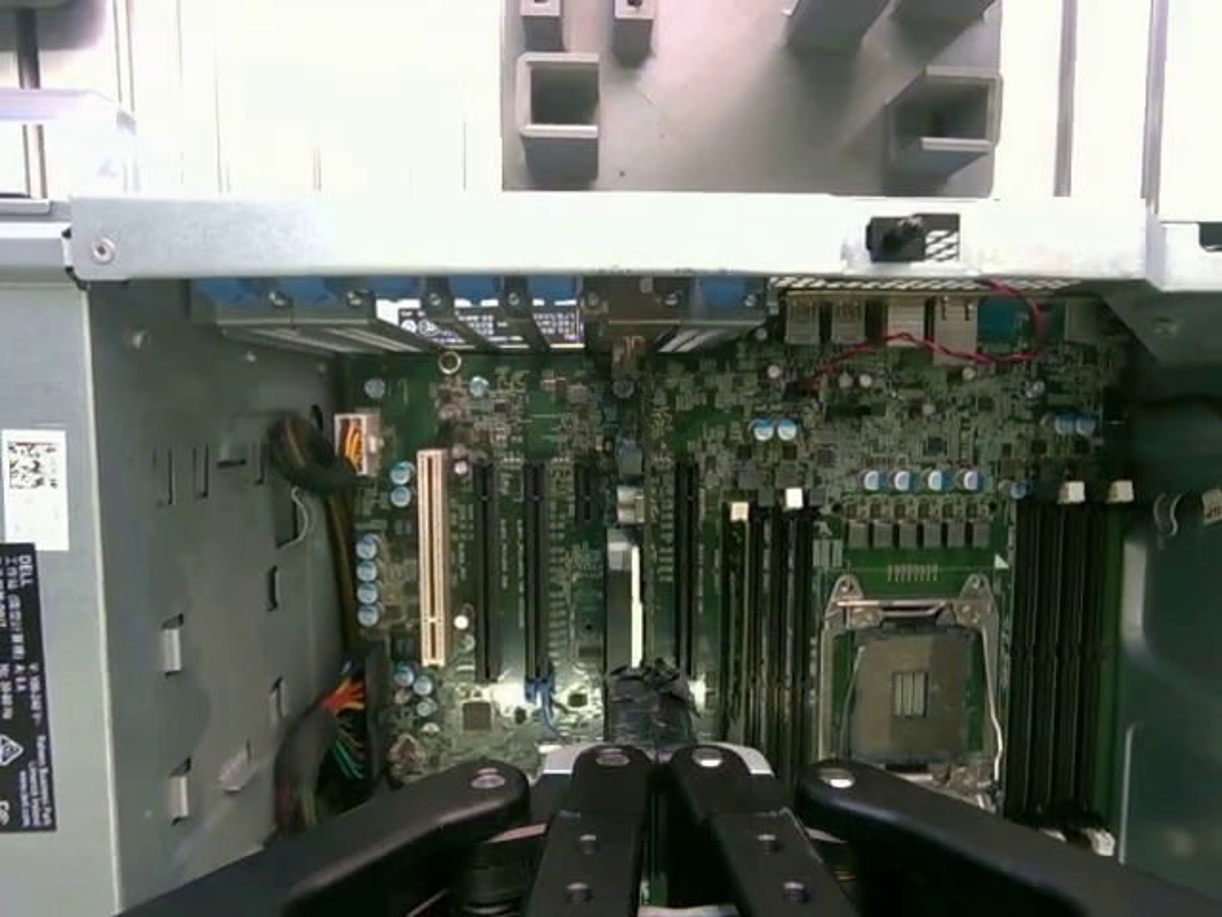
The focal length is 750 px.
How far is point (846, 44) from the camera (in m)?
0.31
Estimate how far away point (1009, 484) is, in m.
0.31
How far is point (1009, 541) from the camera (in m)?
0.32
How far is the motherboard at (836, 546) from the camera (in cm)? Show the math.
Actual size ≈ 31.4 cm
Endpoints: (355, 516), (1106, 564)
Size in the image = √((1106 - 355)² + (564 - 516)²) = 753 px
Distance = focal length · actual size / size in the image = 750 · 31.4 / 753 = 31.3 cm
